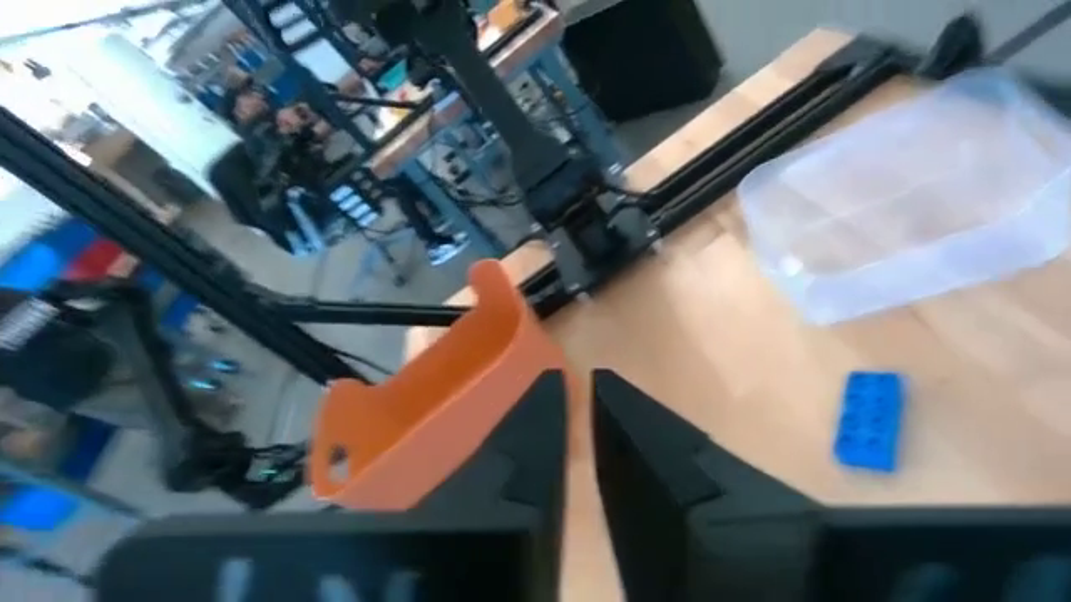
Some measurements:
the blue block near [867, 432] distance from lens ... 34 cm
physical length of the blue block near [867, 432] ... 6 cm
